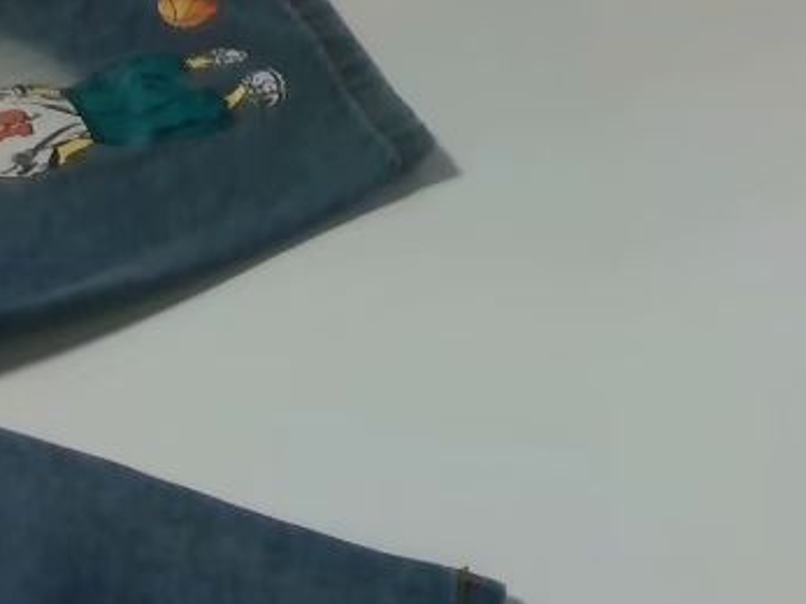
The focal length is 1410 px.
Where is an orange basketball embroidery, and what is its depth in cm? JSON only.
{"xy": [184, 8], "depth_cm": 60.9}
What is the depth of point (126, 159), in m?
0.542
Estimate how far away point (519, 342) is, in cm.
50.1
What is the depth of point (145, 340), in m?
0.496
